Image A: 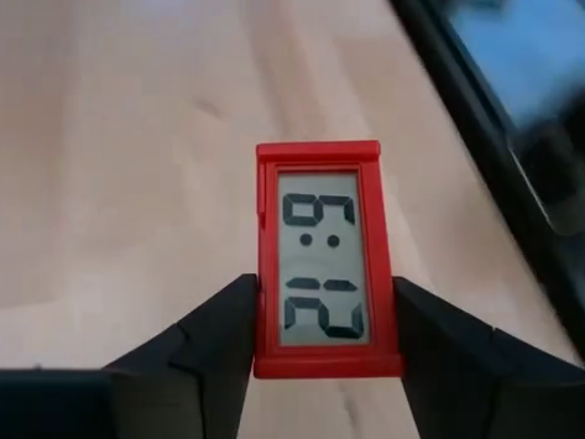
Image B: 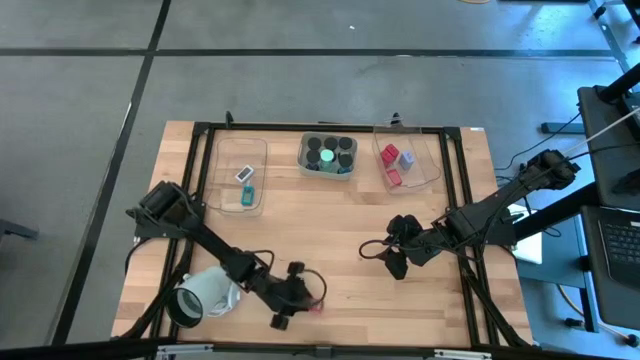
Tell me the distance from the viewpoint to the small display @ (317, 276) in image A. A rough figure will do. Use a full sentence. The depth of the small display @ (317, 276) in image A is 105 mm.
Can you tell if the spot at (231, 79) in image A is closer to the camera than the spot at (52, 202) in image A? no
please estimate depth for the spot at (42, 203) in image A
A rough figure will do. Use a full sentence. The depth of the spot at (42, 203) in image A is 161 mm.
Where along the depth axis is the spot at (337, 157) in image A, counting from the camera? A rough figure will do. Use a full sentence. The distance between the lens and the spot at (337, 157) in image A is 115 mm.
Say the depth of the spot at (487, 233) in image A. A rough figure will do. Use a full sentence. Judging by eye, the spot at (487, 233) in image A is 175 mm from the camera.
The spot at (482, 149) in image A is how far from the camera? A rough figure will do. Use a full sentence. The depth at the spot at (482, 149) in image A is 197 mm.
